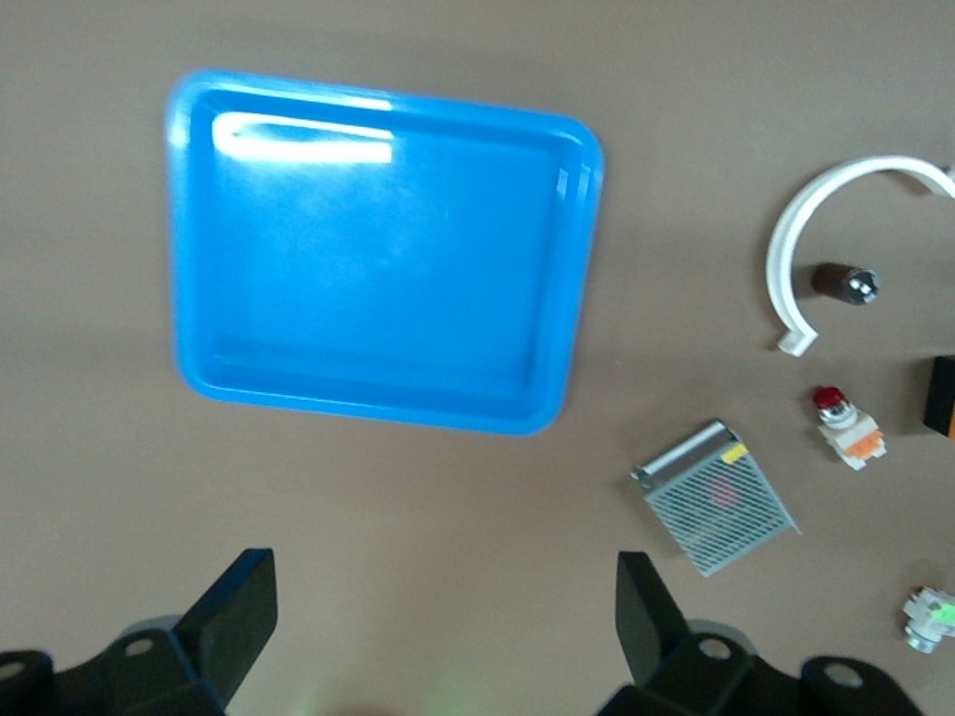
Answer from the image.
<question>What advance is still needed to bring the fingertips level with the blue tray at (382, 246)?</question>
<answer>around 13.5 inches</answer>
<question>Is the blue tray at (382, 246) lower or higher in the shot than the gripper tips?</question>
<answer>higher</answer>
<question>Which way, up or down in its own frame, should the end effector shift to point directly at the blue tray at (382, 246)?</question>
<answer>up</answer>
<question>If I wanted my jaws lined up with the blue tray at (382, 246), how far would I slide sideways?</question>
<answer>3.0 inches left</answer>
